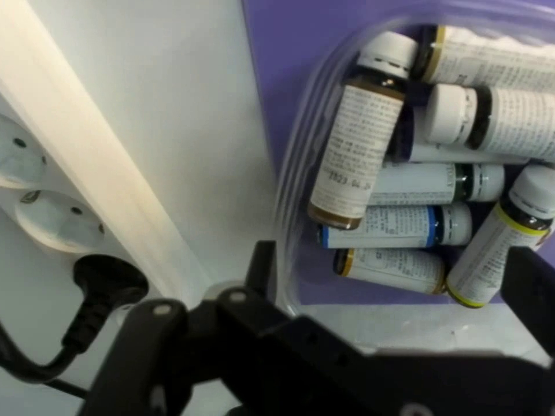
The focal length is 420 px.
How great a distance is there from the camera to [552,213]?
167mm

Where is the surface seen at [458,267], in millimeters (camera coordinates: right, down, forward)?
(87, 29, 198)

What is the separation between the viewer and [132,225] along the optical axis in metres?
0.22

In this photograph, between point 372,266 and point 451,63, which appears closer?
point 451,63

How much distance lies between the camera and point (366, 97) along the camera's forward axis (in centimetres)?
15.3

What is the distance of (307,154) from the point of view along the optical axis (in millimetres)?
207

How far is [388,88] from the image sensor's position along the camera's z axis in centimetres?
15.2

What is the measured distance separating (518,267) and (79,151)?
18.9cm

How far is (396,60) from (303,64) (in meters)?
0.04

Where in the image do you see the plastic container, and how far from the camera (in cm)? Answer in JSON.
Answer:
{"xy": [289, 174], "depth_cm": 21.9}

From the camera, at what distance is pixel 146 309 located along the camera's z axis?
10.9 centimetres

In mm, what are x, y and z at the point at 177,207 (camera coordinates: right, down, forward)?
(-56, 0, 245)

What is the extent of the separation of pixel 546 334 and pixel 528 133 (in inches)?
2.65

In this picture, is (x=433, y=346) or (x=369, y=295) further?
(x=433, y=346)

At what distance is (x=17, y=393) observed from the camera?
17.18 inches

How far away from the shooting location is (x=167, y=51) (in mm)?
187

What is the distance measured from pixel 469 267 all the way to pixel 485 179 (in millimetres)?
45

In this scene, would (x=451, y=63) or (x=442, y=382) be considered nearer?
(x=442, y=382)
